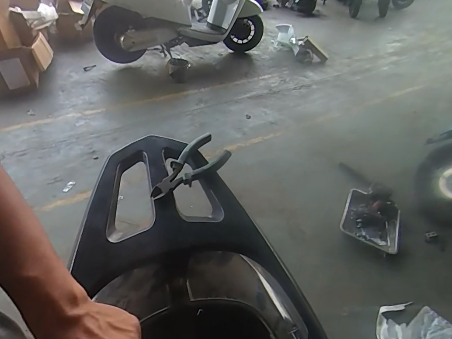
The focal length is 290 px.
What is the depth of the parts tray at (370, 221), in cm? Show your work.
Edge pixels: (379, 191), (379, 249)
True span ≈ 31.8 cm
Apparent span = 249 - 191 = 58 px
Distance from the camera = focal length · true span / apparent span = 290 · 31.8 / 58 = 159.0 cm
